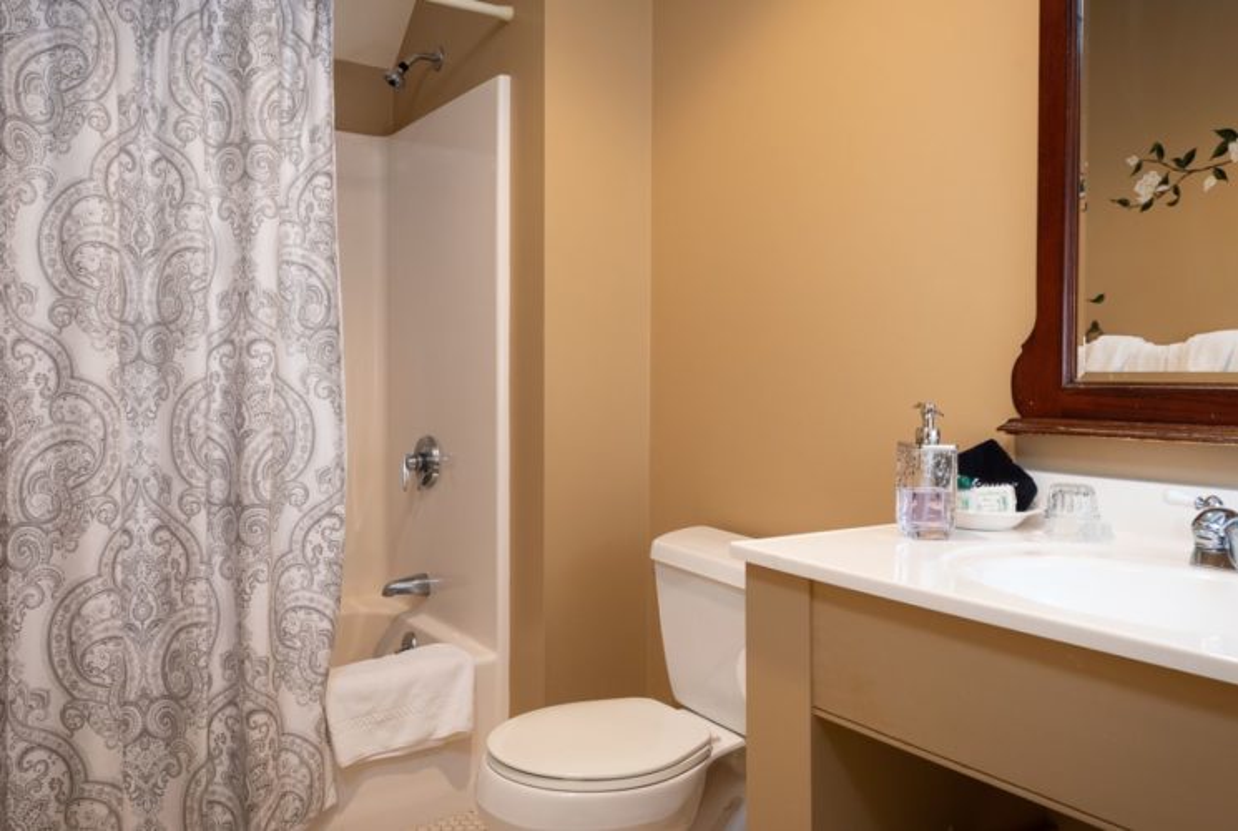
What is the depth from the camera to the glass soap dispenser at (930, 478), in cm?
144.2
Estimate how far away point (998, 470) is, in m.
1.522
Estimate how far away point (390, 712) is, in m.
2.141
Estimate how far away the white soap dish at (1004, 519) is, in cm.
145.7
